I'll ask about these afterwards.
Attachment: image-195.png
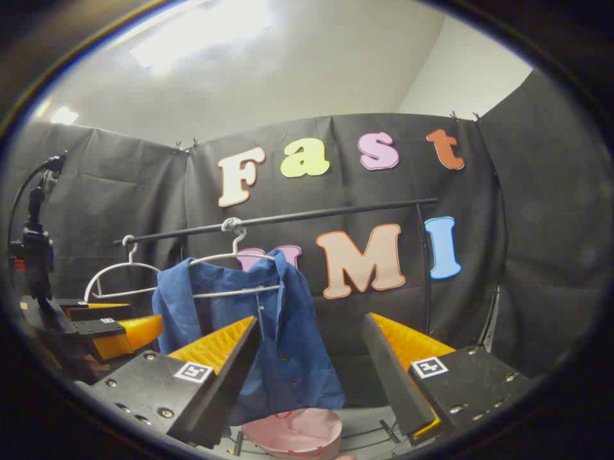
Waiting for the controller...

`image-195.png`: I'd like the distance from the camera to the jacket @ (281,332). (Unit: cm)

45.3

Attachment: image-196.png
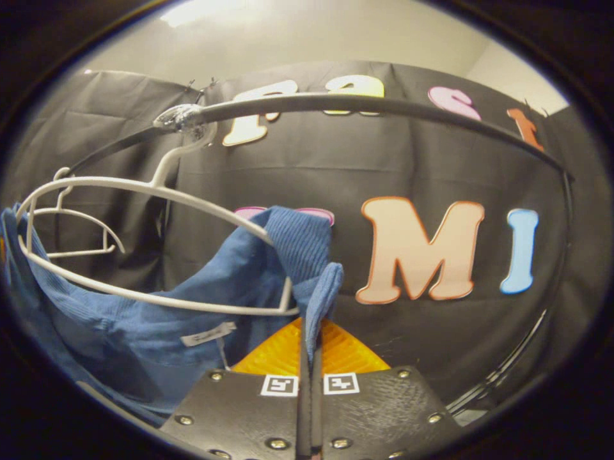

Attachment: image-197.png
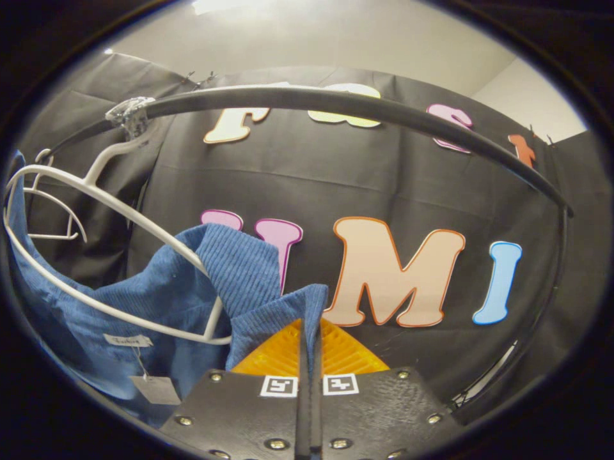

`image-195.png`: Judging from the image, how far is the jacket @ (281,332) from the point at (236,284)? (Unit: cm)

18.3

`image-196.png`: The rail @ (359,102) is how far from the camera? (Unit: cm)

11.6

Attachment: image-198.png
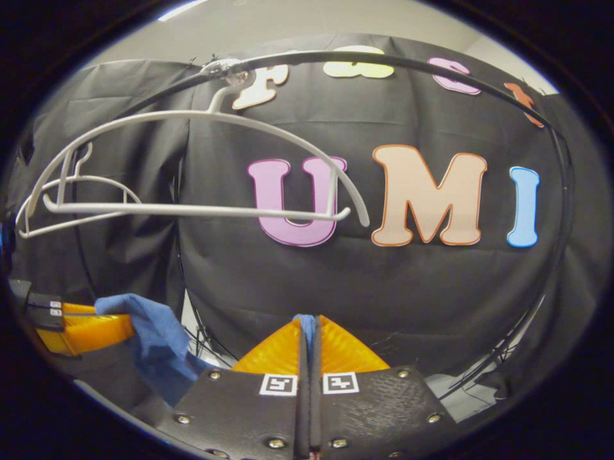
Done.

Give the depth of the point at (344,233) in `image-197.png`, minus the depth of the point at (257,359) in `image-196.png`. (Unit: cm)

37.9

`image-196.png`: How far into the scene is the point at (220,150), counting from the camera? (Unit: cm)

63.8

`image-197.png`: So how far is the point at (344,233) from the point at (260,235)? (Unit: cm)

20.8

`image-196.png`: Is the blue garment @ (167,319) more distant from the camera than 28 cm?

no

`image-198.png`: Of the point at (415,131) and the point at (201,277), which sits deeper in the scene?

point at (201,277)

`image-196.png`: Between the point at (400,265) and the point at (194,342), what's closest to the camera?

point at (194,342)

